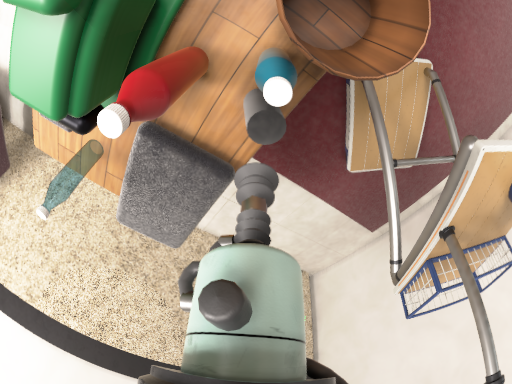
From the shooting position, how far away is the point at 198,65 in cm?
34.3

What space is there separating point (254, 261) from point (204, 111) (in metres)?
0.48

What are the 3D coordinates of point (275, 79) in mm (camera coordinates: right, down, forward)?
(22, -128, 233)

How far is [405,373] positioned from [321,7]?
2.20m

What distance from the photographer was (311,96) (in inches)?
46.16

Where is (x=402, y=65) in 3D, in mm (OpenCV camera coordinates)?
(203, -175, 230)

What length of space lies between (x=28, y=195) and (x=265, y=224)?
2.12 metres

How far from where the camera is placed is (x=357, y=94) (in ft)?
3.29

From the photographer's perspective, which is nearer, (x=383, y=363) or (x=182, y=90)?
(x=182, y=90)

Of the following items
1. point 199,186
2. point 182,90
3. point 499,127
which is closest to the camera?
point 182,90

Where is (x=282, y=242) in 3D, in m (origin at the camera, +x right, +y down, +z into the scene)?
(0.261, 0.497, 2.164)

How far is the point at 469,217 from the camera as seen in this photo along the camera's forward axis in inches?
15.50

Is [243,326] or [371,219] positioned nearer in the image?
[243,326]

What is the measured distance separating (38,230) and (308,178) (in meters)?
2.09

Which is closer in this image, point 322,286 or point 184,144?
point 184,144

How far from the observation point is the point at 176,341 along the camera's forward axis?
51.55 inches

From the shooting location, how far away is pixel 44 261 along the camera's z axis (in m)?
1.03

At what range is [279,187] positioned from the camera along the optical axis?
1.68 meters

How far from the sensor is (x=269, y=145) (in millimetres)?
1417

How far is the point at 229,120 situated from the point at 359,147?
3.246 feet

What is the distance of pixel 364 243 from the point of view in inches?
84.42

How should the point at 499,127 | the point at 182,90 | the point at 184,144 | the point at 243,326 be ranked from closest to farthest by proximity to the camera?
the point at 243,326, the point at 182,90, the point at 184,144, the point at 499,127

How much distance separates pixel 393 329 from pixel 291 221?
4.468 feet
